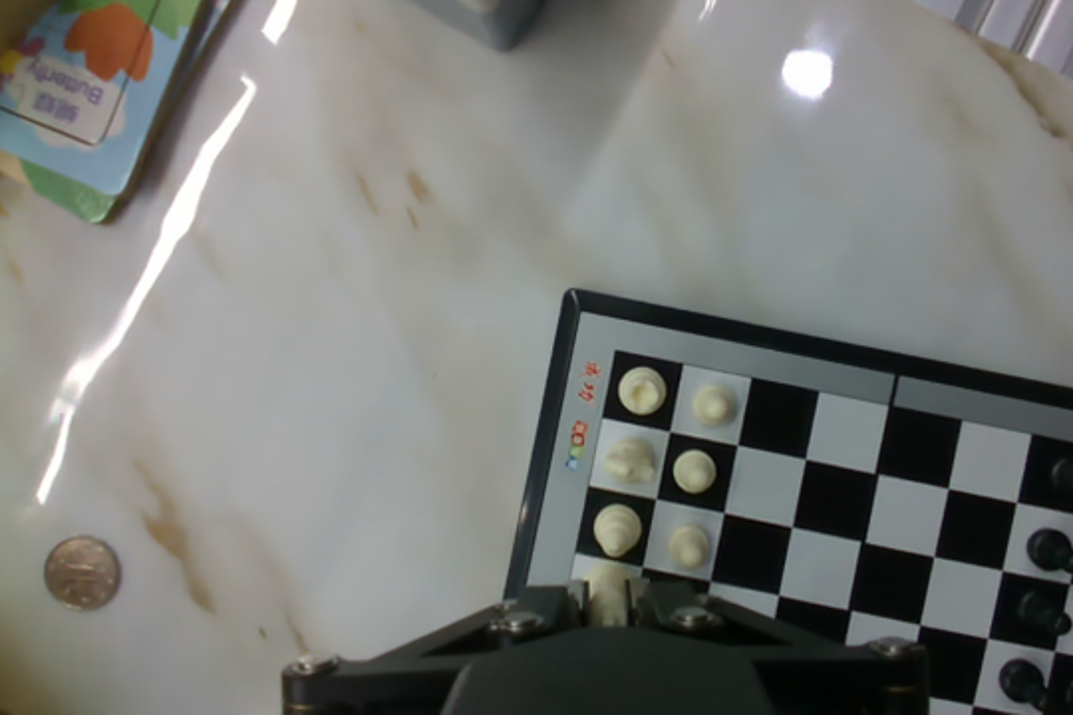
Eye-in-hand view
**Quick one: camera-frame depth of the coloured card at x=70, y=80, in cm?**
28.8 cm.

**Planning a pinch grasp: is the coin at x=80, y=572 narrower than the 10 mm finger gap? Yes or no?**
No.

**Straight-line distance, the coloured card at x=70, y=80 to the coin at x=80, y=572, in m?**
0.162 m.

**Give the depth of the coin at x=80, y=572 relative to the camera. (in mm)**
304 mm.

